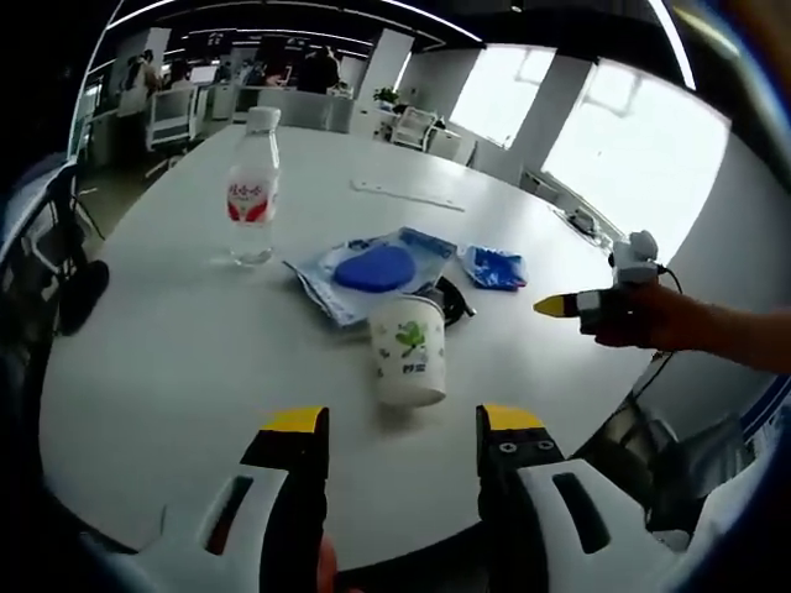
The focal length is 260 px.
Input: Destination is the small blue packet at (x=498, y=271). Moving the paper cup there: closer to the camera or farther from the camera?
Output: farther
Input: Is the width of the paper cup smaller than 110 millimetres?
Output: yep
